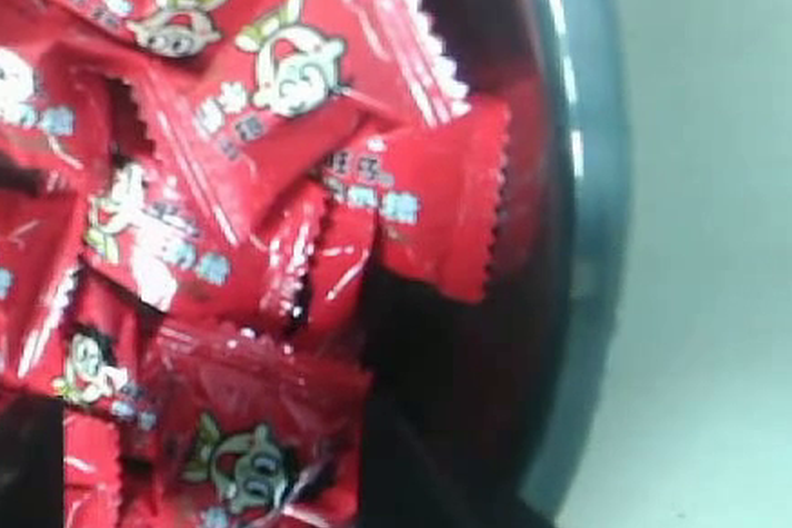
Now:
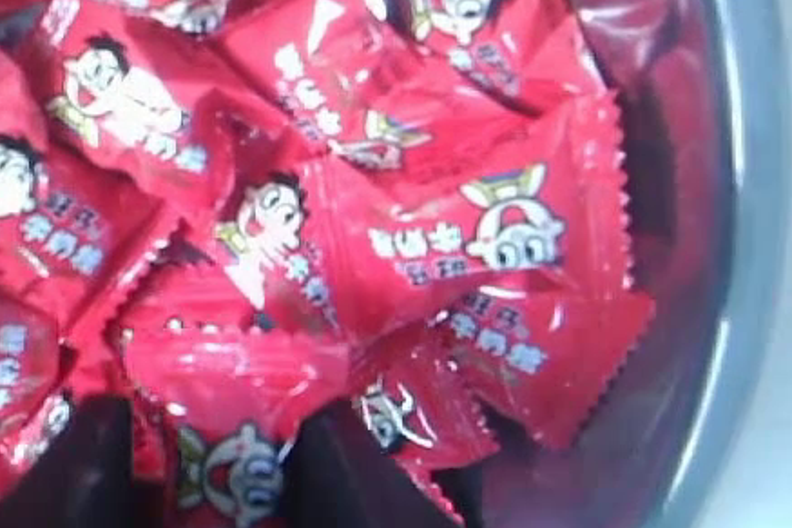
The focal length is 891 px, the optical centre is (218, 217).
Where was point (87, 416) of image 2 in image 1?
on the gripper
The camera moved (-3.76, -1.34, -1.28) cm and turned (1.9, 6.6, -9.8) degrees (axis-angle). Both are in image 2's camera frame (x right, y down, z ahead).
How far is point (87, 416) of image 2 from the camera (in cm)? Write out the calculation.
Match in image 1: it moves with the camera, so can't triangulate
Depth by eye ≈ 10.6 cm
